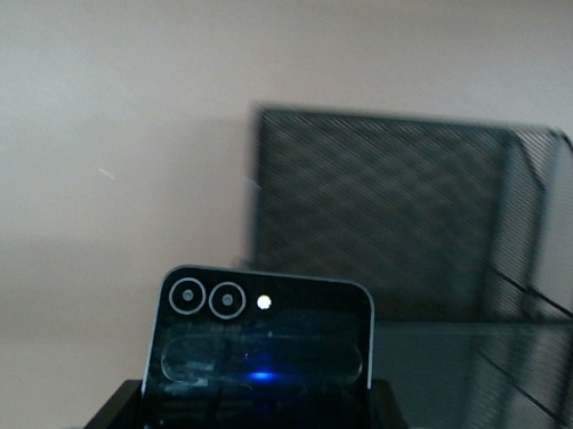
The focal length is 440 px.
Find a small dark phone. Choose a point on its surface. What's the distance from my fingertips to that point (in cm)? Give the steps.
Where the fingertips would meet: at (259, 397), depth ~ 16.4 cm
Small dark phone: at (253, 420), depth ~ 13.9 cm
Ahead = object depth - fingertip depth = 13.9 - 16.4 = -2.5 cm
Right of the fingertips ~ 0.0 cm
Down from the fingertips ~ -0.2 cm
Total distance = sqrt(ahead**2 + right**2 + down**2) = sqrt((-2.5)**2 + 0.0**2 + (-0.2)**2) = 2.5 cm
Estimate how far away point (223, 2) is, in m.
0.373
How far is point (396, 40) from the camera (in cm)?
39.3
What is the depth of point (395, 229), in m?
0.424
